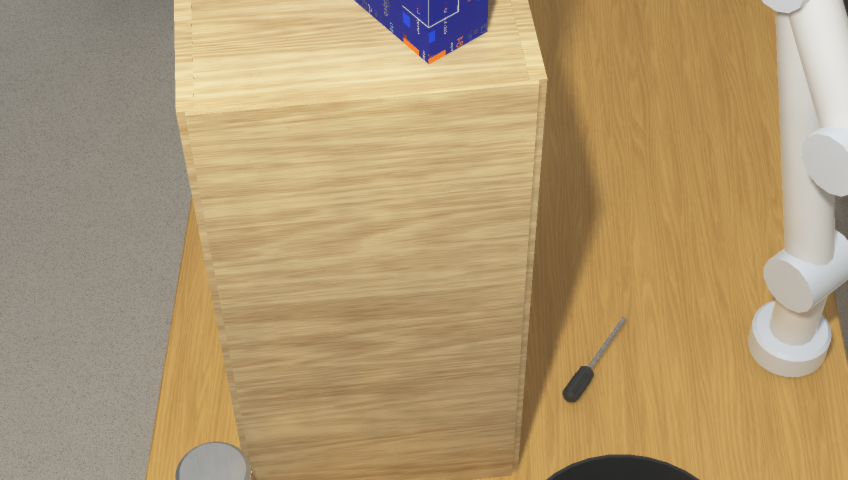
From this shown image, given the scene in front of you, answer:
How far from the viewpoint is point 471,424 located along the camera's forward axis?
135.2 cm

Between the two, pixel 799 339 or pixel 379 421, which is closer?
pixel 379 421

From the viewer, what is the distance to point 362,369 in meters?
1.26

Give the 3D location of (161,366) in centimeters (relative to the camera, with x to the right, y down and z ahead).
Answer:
(-40.5, 19.5, 229.4)

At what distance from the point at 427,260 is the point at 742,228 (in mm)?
578

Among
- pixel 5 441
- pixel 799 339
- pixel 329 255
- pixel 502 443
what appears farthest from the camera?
pixel 5 441

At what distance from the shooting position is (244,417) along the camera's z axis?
4.263 feet

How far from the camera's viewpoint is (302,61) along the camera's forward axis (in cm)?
104.6

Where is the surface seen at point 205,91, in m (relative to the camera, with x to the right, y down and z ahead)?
(-0.151, -0.103, 1.027)

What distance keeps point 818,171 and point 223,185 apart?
52.0cm

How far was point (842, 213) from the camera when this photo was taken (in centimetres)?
248.1

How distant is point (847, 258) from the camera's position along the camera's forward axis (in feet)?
4.62

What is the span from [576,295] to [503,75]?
1.873 ft

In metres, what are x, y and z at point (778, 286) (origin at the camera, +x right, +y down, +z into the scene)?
(0.339, 0.044, 1.423)

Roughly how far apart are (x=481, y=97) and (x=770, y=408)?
599 millimetres

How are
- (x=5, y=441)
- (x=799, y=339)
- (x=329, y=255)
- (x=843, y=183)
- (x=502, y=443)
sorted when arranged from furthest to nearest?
(x=5, y=441) > (x=799, y=339) > (x=502, y=443) > (x=843, y=183) > (x=329, y=255)

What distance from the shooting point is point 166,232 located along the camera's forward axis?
8.096ft

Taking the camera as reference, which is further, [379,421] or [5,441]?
[5,441]

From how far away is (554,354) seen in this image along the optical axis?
59.84 inches

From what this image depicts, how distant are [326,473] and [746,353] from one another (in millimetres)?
452

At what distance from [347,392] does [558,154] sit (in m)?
0.52

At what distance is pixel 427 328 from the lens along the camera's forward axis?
1232mm

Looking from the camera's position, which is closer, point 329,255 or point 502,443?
point 329,255
